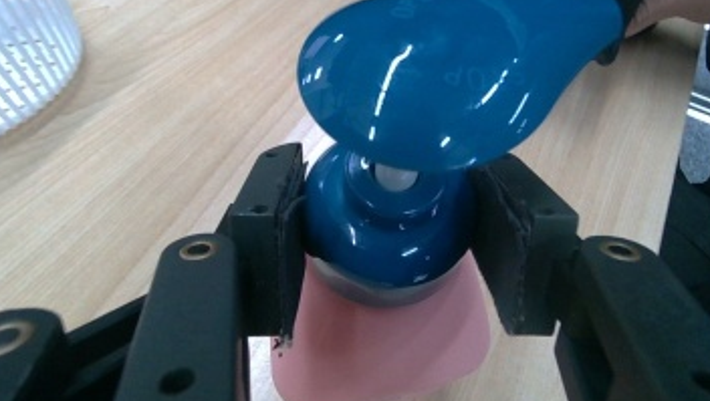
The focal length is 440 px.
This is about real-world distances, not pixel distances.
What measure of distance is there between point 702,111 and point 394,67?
4.775 feet

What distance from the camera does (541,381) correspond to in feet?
0.660

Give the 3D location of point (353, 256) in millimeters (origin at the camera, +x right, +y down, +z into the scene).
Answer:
(0, 11, 86)

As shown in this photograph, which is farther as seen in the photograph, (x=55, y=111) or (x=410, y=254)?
(x=55, y=111)

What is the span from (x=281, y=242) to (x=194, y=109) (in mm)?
213

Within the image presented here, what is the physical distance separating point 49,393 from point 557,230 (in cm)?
7.9

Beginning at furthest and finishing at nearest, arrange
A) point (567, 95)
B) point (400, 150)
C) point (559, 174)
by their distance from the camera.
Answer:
point (567, 95), point (559, 174), point (400, 150)

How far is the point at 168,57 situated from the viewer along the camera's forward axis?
0.285 m

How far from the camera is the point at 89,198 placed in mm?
233

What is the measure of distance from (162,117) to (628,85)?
30.5cm

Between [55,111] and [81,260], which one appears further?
[55,111]

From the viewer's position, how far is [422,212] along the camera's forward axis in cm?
8.3

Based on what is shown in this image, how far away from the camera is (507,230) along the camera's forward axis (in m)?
0.084

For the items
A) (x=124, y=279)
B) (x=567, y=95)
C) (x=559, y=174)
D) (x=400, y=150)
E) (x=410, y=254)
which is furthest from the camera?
(x=567, y=95)

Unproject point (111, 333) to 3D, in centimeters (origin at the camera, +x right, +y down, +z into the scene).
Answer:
(-3.8, 2.1, 6.8)

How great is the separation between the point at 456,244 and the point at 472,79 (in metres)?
0.041

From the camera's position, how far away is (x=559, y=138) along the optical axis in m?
0.269

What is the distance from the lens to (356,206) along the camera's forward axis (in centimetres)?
8.5

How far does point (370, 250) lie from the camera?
85 mm

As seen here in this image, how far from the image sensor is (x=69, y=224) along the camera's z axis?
226mm

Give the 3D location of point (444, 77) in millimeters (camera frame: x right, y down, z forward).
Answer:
(12, -17, 60)

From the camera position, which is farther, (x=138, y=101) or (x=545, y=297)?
(x=138, y=101)

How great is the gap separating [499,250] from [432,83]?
0.141 feet
